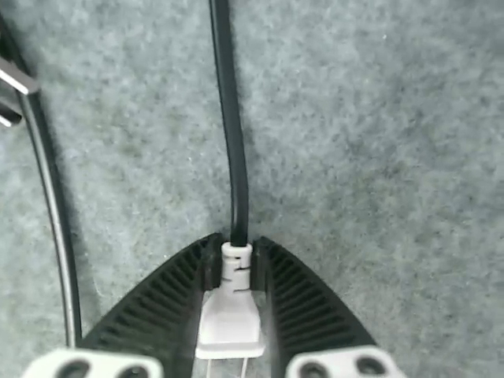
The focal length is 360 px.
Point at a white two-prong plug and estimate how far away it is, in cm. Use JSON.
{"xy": [230, 334], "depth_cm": 12.0}
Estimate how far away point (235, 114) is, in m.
0.11
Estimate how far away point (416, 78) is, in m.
0.12
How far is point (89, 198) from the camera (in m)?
0.12
